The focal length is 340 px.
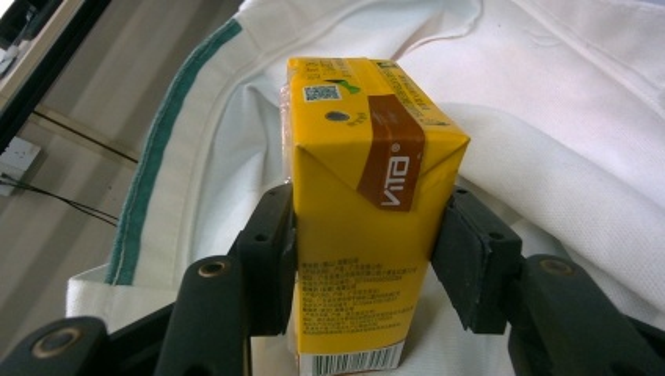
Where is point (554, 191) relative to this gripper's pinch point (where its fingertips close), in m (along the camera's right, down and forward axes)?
(0.070, -0.006, 0.007)

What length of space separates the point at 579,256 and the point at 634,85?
6.6 centimetres

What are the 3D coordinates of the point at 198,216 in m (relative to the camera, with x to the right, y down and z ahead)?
(-0.067, 0.014, 0.170)

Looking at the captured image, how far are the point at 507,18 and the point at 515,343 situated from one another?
166 millimetres

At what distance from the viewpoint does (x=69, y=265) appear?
1.158 metres

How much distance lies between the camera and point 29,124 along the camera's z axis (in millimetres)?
1075

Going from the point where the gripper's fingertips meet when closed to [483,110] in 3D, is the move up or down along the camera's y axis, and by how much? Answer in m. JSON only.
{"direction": "up", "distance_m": 0.042}

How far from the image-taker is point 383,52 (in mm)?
202

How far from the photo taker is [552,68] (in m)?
0.153

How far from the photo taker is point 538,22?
0.154 metres

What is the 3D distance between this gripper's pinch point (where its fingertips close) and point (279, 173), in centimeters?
11.9

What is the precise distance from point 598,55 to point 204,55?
0.181m

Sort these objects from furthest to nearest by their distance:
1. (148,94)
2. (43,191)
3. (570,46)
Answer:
(148,94) > (43,191) > (570,46)

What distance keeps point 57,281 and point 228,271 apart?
142.7 cm

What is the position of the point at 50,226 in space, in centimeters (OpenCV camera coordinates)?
(-93.4, 12.6, 111.7)

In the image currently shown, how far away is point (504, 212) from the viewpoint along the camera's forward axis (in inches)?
5.52

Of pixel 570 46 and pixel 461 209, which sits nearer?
pixel 461 209

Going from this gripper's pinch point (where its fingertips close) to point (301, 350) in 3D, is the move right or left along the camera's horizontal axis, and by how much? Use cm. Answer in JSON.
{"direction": "left", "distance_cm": 2.0}

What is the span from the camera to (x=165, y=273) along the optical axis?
143 mm

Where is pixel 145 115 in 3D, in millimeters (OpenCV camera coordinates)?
(-759, -296, 1367)

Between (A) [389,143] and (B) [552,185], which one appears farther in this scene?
(B) [552,185]

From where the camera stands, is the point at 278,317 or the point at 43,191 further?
the point at 43,191

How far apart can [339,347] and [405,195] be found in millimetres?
61

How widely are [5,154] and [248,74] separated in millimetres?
1255

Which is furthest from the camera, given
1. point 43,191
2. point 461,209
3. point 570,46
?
point 43,191

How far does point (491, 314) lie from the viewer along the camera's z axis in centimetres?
7.5

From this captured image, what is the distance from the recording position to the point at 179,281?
147 mm
